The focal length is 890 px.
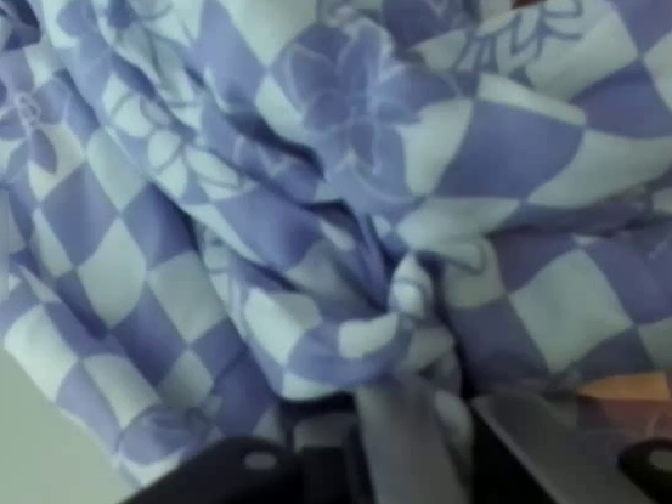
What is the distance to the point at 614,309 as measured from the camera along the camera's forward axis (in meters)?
0.145

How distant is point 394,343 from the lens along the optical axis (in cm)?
14.0

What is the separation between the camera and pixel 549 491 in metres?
0.112

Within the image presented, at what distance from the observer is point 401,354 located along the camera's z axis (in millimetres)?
141

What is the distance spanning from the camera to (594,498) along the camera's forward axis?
108 mm

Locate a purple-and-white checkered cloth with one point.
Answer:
[359,100]
